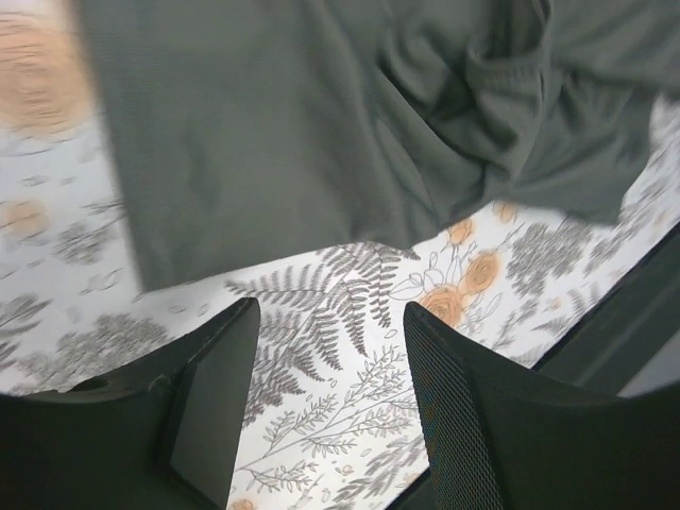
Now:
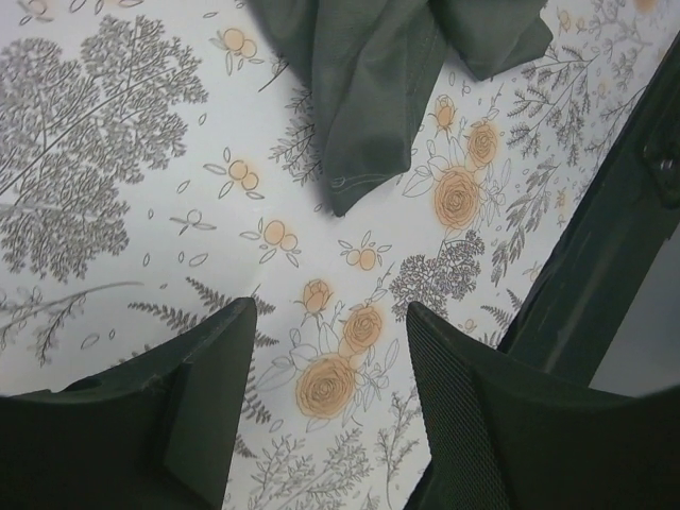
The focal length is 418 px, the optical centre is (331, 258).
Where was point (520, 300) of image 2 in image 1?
[597, 296]
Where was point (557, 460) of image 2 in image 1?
on the gripper
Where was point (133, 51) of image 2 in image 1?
out of view
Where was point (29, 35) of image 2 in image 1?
out of view
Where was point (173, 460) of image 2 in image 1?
on the gripper
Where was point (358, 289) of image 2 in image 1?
[491, 236]
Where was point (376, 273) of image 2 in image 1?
[509, 228]
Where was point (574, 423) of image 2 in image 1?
on the gripper
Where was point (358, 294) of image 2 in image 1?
[489, 241]
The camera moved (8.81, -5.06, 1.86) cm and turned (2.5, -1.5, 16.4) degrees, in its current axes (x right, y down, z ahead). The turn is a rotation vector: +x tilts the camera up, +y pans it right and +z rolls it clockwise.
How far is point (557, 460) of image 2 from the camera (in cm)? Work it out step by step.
In image 1: it moves with the camera, so can't triangulate
Estimated depth ~ 5.4 cm
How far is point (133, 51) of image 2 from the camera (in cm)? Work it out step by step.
In image 1: out of view, so can't triangulate
Estimated depth ~ 17.7 cm
